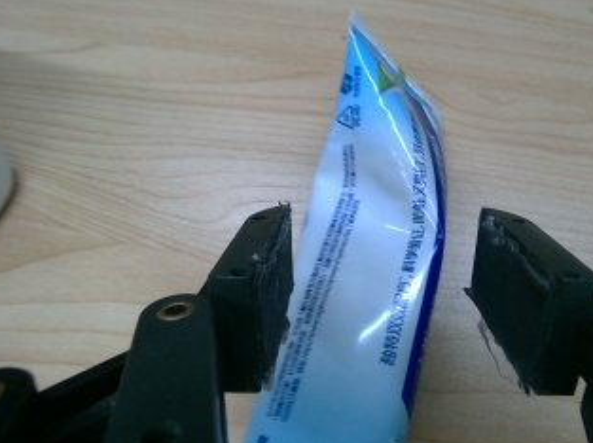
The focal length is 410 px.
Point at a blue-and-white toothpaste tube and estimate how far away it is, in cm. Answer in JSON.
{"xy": [334, 404], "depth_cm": 9.9}
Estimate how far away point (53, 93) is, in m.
0.188
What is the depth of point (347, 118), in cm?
12.8
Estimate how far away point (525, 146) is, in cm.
16.1
